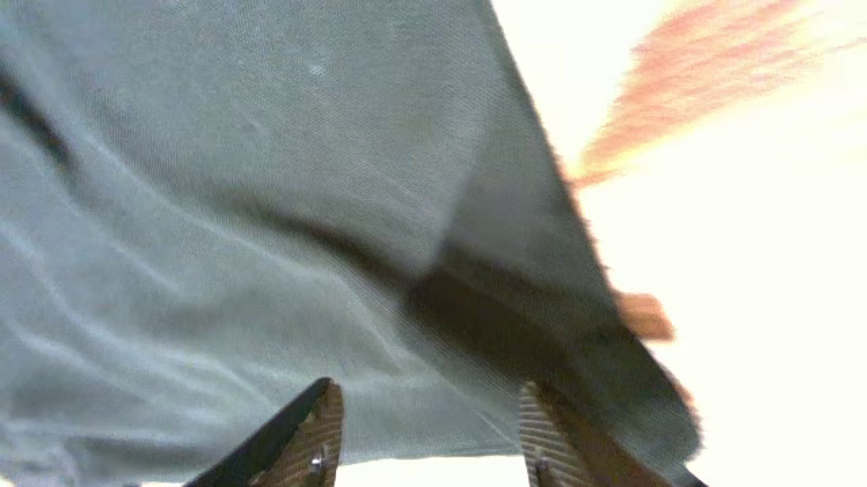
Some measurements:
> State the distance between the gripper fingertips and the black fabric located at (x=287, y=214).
9.0 cm
